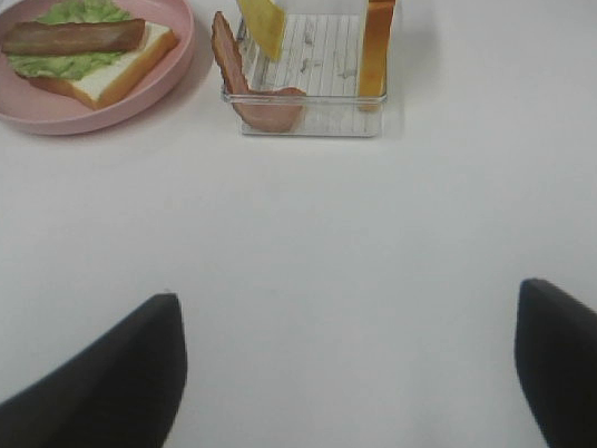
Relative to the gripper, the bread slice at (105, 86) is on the left.
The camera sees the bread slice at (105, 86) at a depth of 478 mm.
